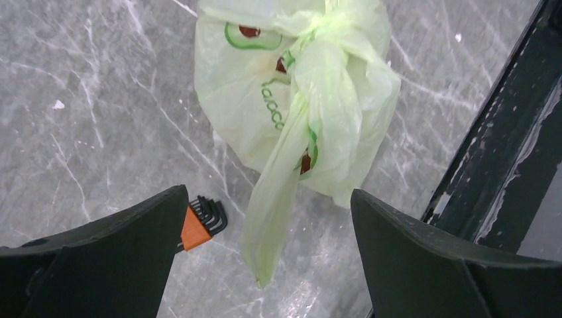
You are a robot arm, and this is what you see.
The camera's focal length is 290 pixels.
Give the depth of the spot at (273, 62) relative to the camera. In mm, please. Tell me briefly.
The depth is 265 mm.
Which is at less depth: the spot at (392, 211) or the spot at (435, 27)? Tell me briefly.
The nearer one is the spot at (392, 211).
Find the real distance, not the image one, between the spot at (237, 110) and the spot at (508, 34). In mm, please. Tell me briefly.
I get 392 mm.
